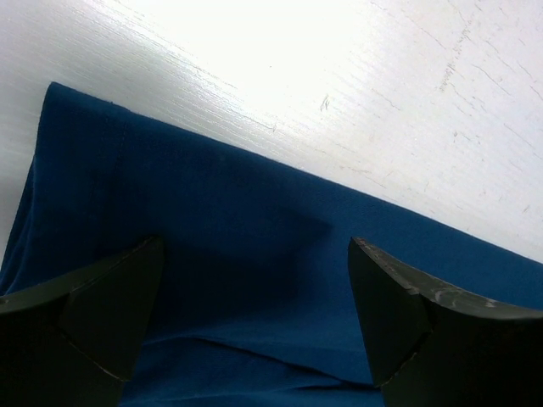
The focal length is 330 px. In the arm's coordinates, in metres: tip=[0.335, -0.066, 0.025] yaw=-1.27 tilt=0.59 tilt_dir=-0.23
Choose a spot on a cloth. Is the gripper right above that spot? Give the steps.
Cloth: at (254, 254)
Spot straight below the gripper: (249, 238)
Offset right in the image ≈ 0.002 m
Offset up in the image ≈ -0.009 m
Image right, in the arm's axes = (cos(yaw), sin(yaw)) = (cos(-1.27), sin(-1.27)) = (0.296, -0.955)
Image up, in the arm's axes = (-sin(yaw), cos(yaw)) = (0.955, 0.296)
Move = offset right × image right + offset up × image up = 0.002 × (0.296, -0.955) + (-0.009) × (0.955, 0.296) = (-0.008, -0.005) m
New position = tip + move = (0.335, -0.066) + (-0.008, -0.005) = (0.327, -0.071) m
Distance to move = √((-0.008)² + (-0.005)²) = 0.009 m
Lined up (within 0.02 m)? 0.009 < 0.02, so yes
